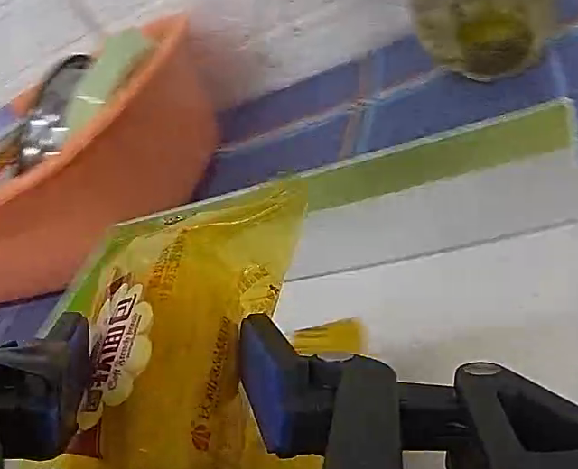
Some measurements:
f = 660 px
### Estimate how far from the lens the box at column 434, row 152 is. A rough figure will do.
31cm

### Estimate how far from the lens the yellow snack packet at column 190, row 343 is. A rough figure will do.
13cm

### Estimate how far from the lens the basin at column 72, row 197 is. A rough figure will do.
44cm

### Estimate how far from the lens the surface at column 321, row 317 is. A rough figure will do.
35cm

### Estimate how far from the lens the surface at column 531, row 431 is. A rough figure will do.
8cm

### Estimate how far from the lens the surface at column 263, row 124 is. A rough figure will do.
59cm

